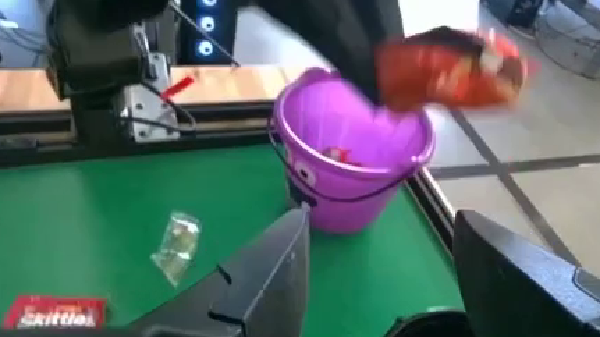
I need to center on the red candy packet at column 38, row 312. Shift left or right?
Left.
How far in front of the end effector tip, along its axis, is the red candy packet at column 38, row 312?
0.211m.
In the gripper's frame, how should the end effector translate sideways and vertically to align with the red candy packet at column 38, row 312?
Left 0.273m / down 0.198m.
